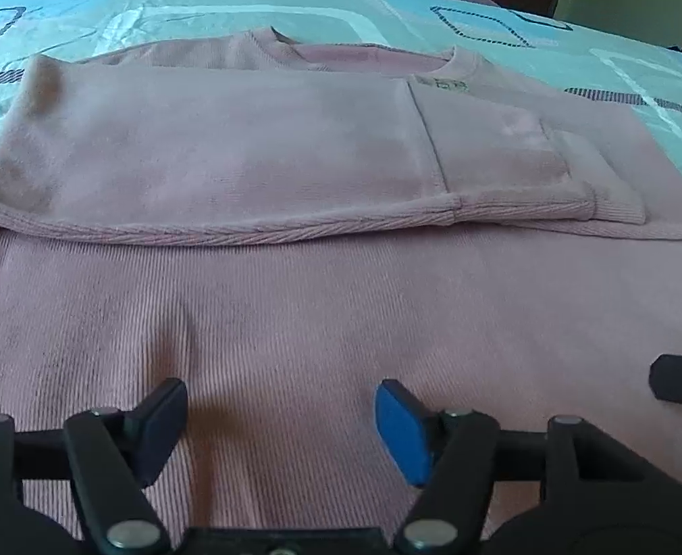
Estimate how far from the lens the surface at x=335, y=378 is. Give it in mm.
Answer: 171 millimetres
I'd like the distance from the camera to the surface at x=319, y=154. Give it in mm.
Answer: 251 millimetres
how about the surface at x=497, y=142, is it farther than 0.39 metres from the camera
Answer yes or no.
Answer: no
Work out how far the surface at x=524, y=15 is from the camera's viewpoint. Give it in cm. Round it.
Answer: 62 centimetres
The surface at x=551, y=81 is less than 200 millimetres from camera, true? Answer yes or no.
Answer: no
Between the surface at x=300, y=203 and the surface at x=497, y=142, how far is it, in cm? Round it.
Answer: 14 centimetres
